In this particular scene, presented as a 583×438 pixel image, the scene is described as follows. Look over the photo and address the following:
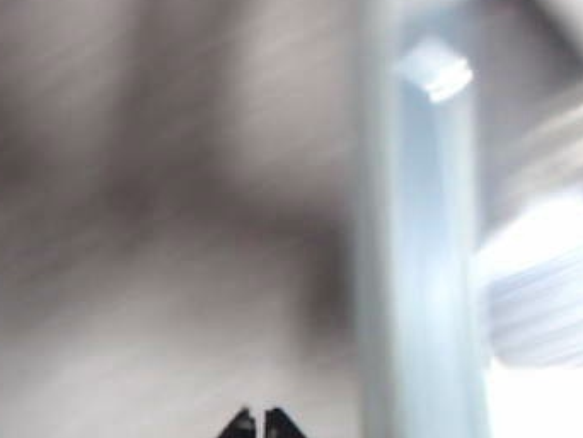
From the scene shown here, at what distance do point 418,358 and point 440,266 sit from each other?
0.025m

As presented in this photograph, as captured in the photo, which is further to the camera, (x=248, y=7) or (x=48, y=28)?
(x=248, y=7)

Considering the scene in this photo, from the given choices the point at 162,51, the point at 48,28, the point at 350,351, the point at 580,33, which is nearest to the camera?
the point at 48,28

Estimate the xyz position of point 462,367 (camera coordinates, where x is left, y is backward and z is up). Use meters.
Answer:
(-0.040, -0.183, -0.035)

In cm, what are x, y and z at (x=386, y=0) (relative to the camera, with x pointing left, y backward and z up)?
(-2.1, -17.7, 4.9)

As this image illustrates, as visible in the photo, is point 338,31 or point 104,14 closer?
point 104,14

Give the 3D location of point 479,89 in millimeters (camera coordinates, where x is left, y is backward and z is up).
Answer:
(-55, -231, 38)

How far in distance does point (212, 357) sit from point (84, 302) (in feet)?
0.125

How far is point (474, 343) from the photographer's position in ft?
0.629

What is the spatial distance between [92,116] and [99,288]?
0.105 ft

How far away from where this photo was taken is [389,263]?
16.3 cm

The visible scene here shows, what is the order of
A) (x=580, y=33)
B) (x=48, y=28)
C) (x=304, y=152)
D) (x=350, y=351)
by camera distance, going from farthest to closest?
(x=580, y=33), (x=350, y=351), (x=304, y=152), (x=48, y=28)

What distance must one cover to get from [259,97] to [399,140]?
0.106ft

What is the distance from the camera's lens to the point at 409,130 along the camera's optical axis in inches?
6.95

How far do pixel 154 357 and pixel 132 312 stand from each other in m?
0.012

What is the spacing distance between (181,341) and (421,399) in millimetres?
53

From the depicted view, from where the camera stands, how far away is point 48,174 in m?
0.132

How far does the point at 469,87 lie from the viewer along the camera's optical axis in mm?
224

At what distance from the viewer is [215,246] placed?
16.6 cm

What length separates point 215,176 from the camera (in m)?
0.164

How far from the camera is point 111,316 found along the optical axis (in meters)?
0.146

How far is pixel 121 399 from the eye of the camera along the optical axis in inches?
5.90

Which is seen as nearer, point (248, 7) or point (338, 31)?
point (248, 7)
